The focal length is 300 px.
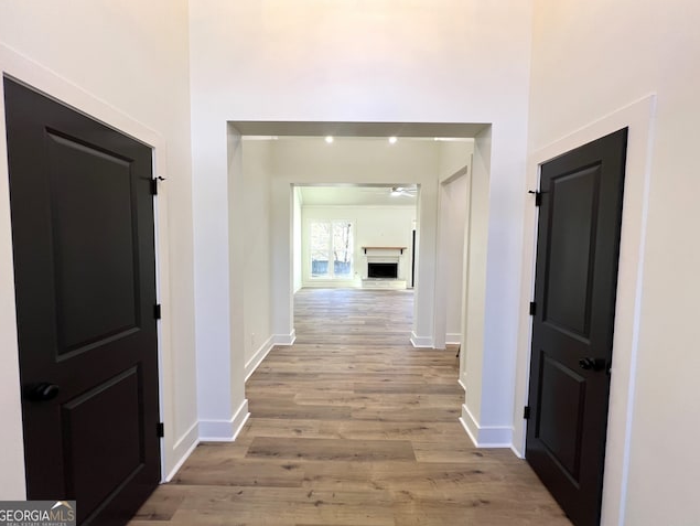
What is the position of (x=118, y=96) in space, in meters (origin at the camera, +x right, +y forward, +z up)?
(-1.15, 1.48, 0.83)

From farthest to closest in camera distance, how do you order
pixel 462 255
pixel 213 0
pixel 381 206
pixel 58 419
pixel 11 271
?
pixel 381 206 > pixel 462 255 > pixel 213 0 > pixel 58 419 > pixel 11 271

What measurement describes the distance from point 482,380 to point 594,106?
184 cm

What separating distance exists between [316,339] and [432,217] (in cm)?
257

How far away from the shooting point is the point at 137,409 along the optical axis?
1.65m

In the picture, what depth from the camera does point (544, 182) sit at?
193 cm

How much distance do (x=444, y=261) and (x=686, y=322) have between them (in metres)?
3.11

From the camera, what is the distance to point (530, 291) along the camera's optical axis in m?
2.05

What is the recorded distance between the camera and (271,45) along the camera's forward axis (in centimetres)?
205

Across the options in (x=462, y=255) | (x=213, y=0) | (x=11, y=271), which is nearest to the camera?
(x=11, y=271)

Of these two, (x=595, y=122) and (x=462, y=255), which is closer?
(x=595, y=122)

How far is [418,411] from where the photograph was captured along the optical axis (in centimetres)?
271

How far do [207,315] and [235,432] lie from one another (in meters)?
0.95

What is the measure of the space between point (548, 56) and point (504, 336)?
1875 mm

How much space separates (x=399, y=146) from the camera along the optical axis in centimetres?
420

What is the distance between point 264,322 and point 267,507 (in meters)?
2.44

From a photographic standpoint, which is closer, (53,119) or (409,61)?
(53,119)

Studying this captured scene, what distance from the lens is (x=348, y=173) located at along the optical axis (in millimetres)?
4290

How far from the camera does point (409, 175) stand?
4.20 metres

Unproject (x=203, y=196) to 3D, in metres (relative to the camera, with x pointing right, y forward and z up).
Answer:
(-1.06, 2.15, 0.48)

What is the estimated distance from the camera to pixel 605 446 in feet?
4.66

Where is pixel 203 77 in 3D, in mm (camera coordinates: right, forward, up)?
(-1026, 2085, 1298)

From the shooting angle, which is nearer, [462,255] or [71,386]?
[71,386]
